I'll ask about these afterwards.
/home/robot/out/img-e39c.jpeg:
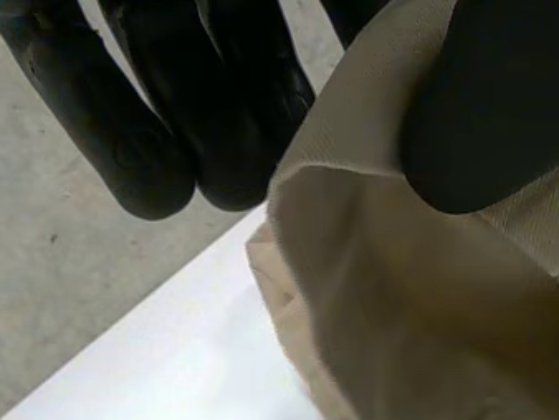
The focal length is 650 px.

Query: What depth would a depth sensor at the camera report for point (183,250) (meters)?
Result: 0.657
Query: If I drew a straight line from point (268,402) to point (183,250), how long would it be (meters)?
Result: 0.285
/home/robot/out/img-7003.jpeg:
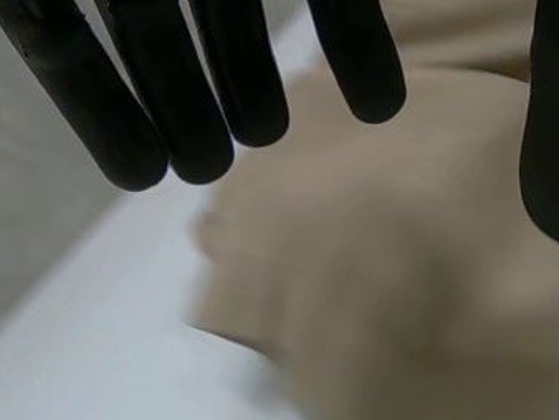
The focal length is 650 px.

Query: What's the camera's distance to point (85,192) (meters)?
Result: 0.721
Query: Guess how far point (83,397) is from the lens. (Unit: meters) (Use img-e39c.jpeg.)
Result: 0.535
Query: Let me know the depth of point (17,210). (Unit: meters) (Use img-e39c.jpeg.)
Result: 0.595
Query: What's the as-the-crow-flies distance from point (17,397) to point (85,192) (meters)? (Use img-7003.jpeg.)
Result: 0.240
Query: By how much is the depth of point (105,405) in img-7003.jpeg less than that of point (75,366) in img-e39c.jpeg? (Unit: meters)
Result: 0.111
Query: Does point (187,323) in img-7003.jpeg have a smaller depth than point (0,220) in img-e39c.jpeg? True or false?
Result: true
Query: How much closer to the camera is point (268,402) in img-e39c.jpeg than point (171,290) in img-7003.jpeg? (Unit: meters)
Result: 0.142
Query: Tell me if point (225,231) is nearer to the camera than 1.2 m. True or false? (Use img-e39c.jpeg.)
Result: true
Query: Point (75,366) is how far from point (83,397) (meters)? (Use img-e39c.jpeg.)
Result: 0.063
